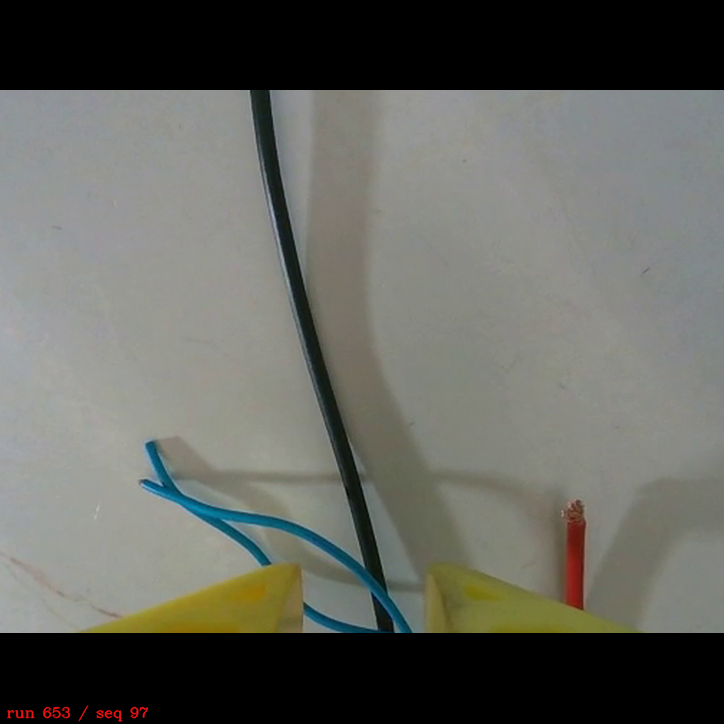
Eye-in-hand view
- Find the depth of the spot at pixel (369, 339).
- The camera is 0.104 metres from the spot at pixel (369, 339).
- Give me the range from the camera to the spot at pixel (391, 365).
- 0.104 metres from the camera.
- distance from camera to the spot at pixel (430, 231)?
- The spot at pixel (430, 231) sits about 0.100 metres away.
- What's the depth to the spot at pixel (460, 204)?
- Around 0.100 metres.
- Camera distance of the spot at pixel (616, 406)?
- The spot at pixel (616, 406) sits about 0.104 metres away.
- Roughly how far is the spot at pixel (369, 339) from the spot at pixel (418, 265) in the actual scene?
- approx 0.016 metres
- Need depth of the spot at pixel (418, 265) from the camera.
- About 0.102 metres from the camera.
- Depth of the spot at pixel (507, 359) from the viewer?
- The spot at pixel (507, 359) sits about 0.103 metres away.
